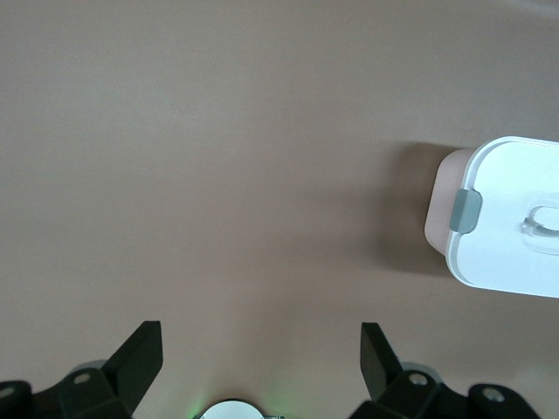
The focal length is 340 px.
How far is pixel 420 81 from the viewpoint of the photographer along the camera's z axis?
0.61m

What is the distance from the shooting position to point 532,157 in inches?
19.61

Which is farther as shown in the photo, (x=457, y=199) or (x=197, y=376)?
(x=197, y=376)

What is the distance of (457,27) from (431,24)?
47 mm

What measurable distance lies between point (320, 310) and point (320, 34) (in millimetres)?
522

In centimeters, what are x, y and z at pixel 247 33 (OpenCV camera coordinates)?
(-6.0, -31.1, 58.2)

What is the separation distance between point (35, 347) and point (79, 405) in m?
0.76

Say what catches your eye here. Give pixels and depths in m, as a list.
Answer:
- box (507,219): 0.515 m

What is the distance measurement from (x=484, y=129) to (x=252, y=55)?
1.491ft

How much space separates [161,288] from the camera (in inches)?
26.03

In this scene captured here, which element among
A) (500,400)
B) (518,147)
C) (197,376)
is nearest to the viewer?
(500,400)

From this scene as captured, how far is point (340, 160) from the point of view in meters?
0.63

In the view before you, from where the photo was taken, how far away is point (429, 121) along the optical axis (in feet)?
2.07

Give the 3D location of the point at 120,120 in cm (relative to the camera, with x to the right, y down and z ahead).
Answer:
(-28.7, -16.4, 59.6)

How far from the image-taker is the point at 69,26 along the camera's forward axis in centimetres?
56.2

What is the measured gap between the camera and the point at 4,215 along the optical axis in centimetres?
61.5

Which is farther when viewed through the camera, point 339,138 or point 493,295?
point 493,295

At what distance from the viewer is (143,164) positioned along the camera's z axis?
24.14 inches
